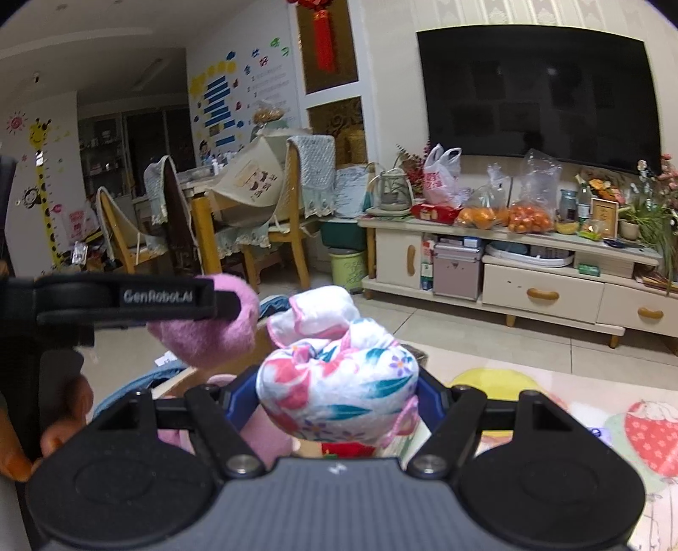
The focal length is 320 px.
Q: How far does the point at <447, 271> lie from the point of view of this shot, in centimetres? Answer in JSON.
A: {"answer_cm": 119.8}
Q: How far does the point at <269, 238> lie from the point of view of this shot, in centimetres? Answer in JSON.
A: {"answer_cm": 150.3}
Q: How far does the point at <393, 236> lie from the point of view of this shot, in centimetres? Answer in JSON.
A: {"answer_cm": 131.2}
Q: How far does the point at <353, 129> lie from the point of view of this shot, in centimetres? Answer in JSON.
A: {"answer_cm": 152.1}
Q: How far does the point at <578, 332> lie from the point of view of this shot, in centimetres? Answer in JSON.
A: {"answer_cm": 102.5}
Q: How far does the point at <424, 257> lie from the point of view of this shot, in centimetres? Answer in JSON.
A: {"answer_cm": 126.0}
